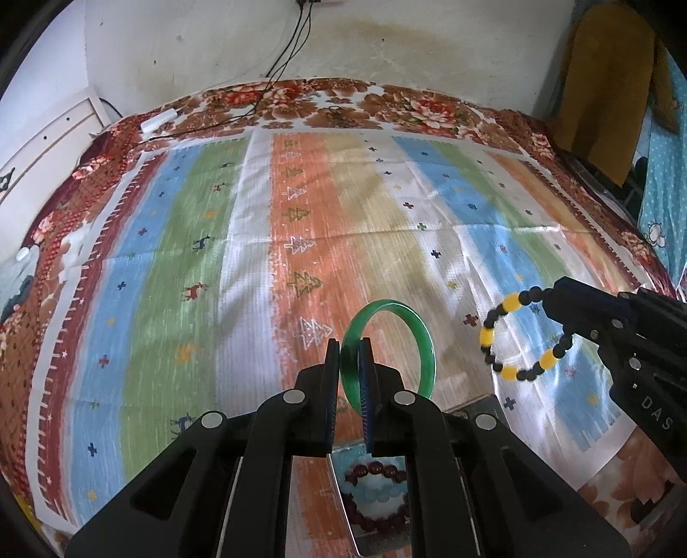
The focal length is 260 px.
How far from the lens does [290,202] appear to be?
1.355 ft

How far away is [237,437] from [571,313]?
0.16 m

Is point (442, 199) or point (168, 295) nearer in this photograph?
point (168, 295)

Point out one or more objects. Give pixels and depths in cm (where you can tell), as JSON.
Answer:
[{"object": "green bangle", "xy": [423, 344]}, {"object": "jewelry tray", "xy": [344, 494], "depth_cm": 17.3}]

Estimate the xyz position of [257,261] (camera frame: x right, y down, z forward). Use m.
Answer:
(-0.117, -0.028, 0.327)

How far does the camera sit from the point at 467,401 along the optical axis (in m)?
0.24

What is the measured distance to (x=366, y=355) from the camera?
4.12 inches

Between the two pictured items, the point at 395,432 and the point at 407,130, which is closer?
the point at 395,432

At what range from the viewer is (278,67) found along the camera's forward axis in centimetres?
69.4

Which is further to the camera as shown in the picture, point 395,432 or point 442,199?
point 442,199

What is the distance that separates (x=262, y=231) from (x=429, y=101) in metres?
0.84

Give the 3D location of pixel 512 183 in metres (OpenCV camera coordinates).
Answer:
(0.454, -0.278, 0.591)

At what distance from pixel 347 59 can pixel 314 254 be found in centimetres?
86.4

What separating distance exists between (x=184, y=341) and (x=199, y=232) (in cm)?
17.9

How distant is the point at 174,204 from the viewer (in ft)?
1.27

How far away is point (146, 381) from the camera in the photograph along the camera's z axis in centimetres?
20.6

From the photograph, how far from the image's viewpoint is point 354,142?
585 mm

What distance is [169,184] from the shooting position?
1.398 feet
